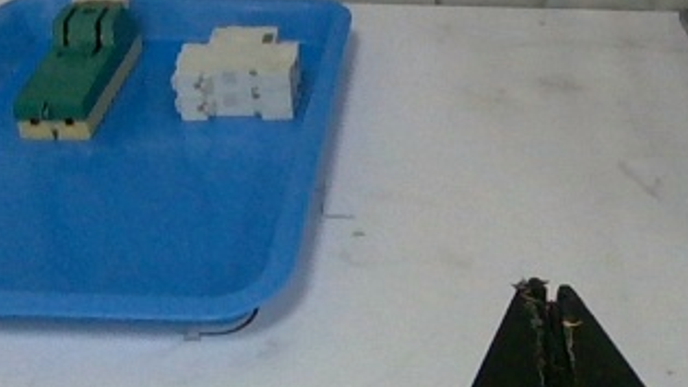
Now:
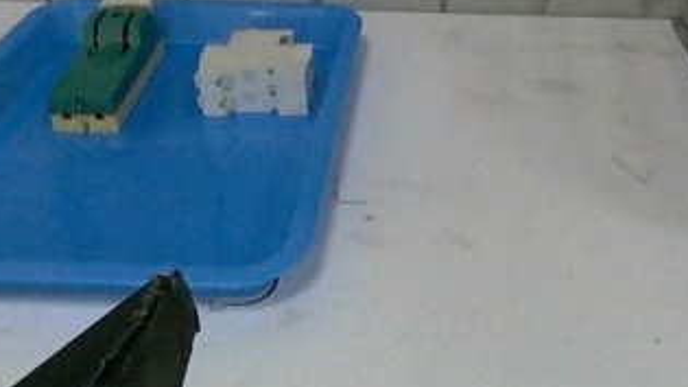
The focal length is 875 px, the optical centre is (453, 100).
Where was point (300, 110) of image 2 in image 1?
[284, 114]
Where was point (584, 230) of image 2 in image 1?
[589, 247]
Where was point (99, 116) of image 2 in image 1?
[69, 122]
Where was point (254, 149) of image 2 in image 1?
[235, 158]
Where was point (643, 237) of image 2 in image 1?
[653, 254]
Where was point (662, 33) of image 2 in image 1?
[669, 27]
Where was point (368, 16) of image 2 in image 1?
[358, 10]
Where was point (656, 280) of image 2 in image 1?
[668, 304]
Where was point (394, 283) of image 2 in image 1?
[385, 308]
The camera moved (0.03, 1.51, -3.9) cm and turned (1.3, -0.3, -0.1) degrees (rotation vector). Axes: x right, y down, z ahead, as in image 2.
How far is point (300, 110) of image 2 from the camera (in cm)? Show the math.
In image 1: (284, 114)
Lens distortion: small
With the camera's turn undone = (284, 114) rotated by (-1.3, 0.3, 0.1) degrees = (289, 134)
Shift in y = 134 - 110 = 24 px
Pixels from centre = 134 - 100 = 34 px
Depth = (focal length * move down - pixels from centre * move ahead) / shift = (875 * 1.51 - 34 * (-3.9)) / 24 = (1321.25 - (-132.6)) / 24 = 1453.85 / 24 = 60.6 cm
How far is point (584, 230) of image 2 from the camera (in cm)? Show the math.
In image 1: (589, 247)
Lens distortion: small
With the camera's turn undone = (589, 247) rotated by (-1.3, 0.3, 0.1) degrees = (594, 268)
Shift in y = 268 - 230 = 38 px
Pixels from centre = 268 - 100 = 168 px
Depth = (focal length * move down - pixels from centre * move ahead) / shift = (875 * 1.51 - 168 * (-3.9)) / 38 = (1321.25 - (-655.2)) / 38 = 1976.45 / 38 = 52.0 cm
